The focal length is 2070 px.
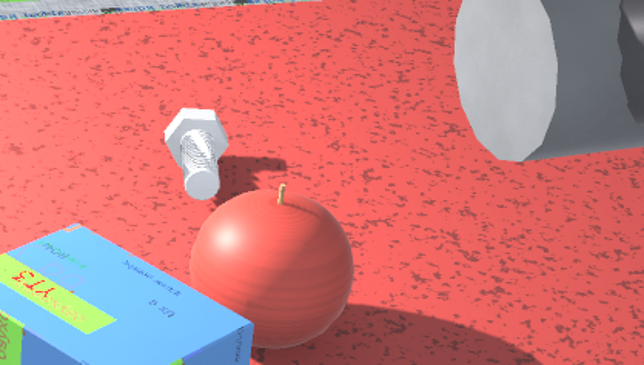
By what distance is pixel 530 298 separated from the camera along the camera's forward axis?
1.105m

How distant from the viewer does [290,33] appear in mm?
1367

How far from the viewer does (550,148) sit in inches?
36.09

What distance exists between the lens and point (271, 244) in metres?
0.989

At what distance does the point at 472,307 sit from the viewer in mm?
1090

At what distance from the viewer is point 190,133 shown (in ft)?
3.846

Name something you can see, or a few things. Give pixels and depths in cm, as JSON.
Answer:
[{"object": "bolt", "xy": [197, 150], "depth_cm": 115.3}]
